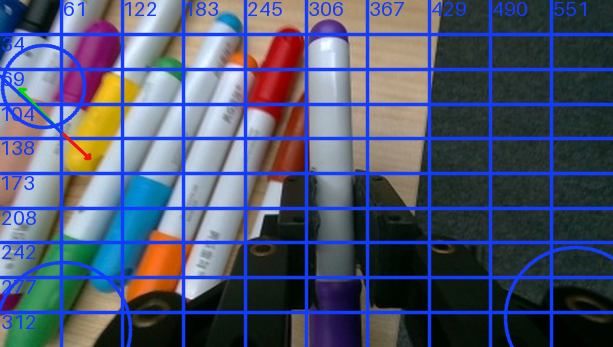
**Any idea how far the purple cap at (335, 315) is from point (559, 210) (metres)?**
0.932

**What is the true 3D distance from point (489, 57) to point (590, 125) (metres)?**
0.315

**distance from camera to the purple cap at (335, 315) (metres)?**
0.091

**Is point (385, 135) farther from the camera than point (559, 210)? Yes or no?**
no

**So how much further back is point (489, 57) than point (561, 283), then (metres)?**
0.152

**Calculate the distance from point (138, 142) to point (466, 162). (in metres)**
0.838

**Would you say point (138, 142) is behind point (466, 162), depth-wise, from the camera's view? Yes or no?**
no

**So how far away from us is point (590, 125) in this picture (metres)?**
0.830

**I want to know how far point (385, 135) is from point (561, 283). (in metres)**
0.861

